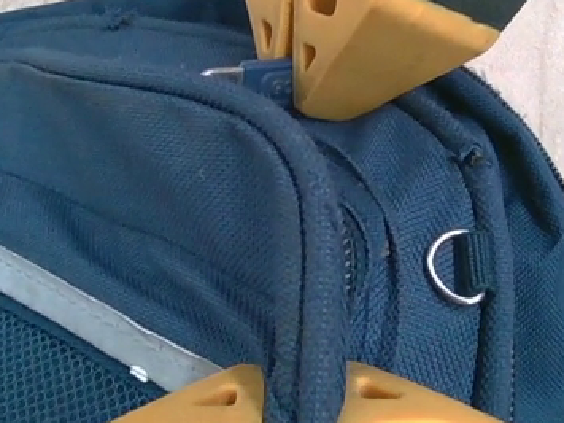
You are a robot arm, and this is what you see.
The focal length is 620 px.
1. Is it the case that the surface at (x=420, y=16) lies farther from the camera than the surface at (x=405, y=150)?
no
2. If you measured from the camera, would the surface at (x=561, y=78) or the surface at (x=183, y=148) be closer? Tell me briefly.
The surface at (x=183, y=148), by the look of it.
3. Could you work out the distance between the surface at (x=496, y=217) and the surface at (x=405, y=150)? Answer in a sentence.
I get 2.4 cm.
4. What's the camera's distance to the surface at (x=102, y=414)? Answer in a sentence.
It's about 11.7 cm away.
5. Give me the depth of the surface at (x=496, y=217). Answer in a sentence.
It's roughly 13.1 cm from the lens.
